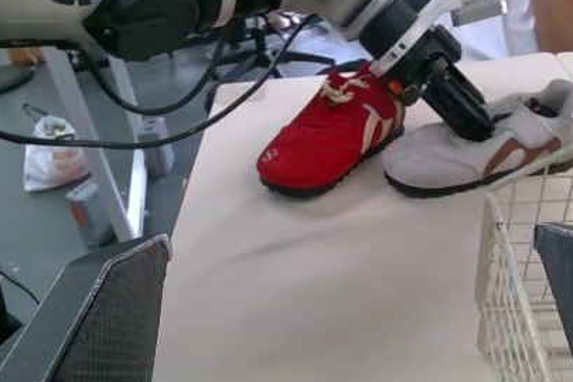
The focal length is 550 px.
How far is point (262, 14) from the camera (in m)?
0.391
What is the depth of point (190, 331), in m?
0.351
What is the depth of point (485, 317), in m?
0.294
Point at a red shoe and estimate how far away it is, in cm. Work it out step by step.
Location: (352, 118)
Edges: (263, 183), (387, 87)
Span in the image = sqrt((387 - 263)^2 + (183 - 87)^2) = 157 px
Real span: about 13.3 cm
Distance = focal length * real span / span in the image = 550 * 13.3 / 157 = 46.6 cm
